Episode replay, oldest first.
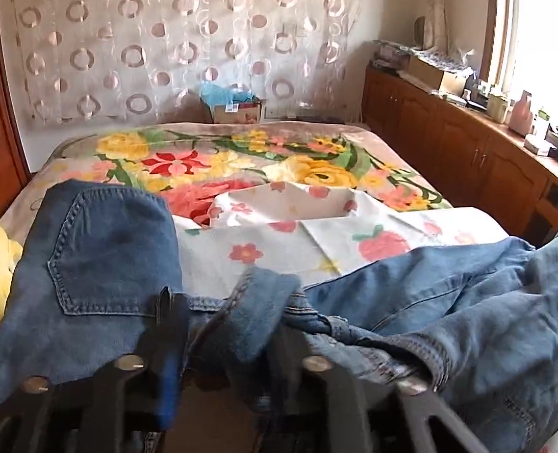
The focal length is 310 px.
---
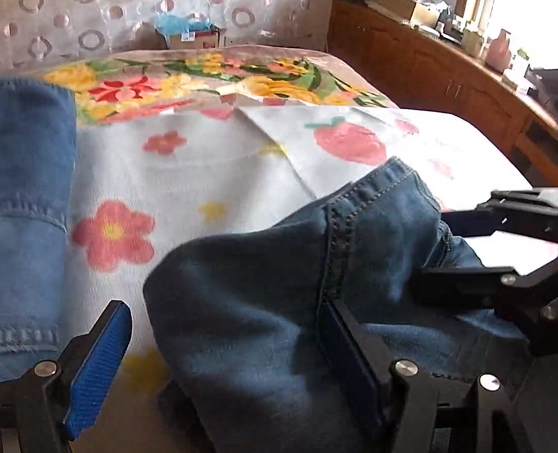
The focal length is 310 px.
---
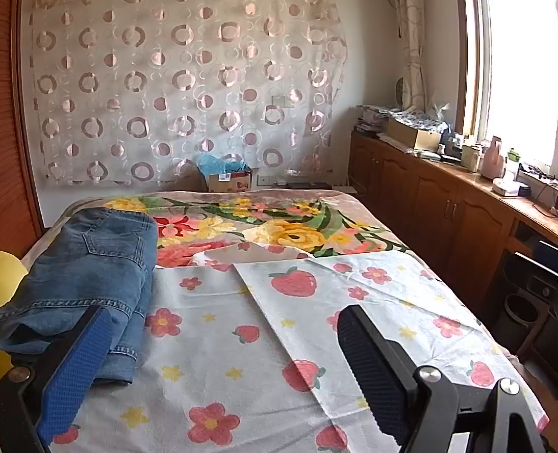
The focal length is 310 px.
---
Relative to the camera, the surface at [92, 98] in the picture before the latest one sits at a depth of 75.1 cm.
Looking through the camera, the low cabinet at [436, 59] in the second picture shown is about 126.9 cm away.
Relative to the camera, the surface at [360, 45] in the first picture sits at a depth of 186.1 cm.
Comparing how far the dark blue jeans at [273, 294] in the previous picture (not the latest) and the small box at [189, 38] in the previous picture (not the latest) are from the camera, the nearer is the dark blue jeans.
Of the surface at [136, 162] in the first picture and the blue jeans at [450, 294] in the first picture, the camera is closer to the blue jeans at [450, 294] in the first picture.
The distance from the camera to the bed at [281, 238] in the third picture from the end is 35.8 cm.
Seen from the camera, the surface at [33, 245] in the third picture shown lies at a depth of 93.0 cm.
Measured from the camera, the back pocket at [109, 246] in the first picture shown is 24.4 cm away.
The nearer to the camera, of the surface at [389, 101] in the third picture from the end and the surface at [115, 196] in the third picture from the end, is the surface at [115, 196] in the third picture from the end.
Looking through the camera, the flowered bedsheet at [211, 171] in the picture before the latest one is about 22.5 cm away.
